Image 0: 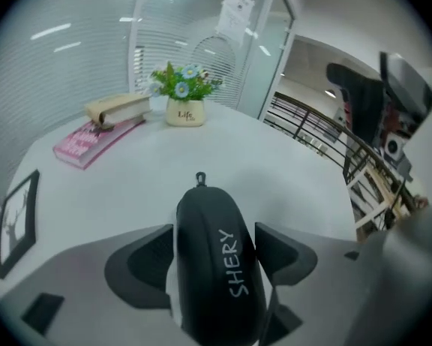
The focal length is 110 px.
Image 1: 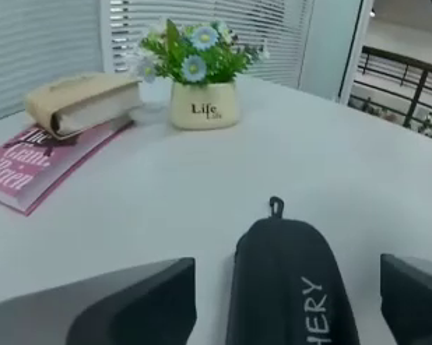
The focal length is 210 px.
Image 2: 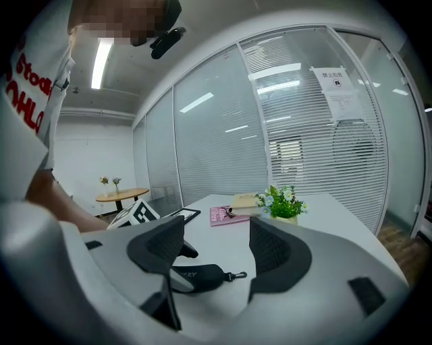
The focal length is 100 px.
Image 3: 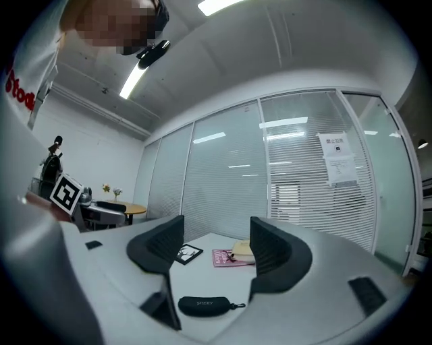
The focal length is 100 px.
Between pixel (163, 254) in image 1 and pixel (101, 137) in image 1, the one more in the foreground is pixel (163, 254) in image 1.
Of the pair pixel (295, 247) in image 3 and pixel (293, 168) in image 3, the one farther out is pixel (293, 168) in image 3.
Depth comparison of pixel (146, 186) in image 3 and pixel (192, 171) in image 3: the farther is pixel (146, 186) in image 3.
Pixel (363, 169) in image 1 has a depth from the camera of 25 cm.
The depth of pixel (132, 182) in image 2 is 250 cm.
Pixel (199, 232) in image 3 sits 108 cm from the camera.
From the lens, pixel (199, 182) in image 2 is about 113 cm away.
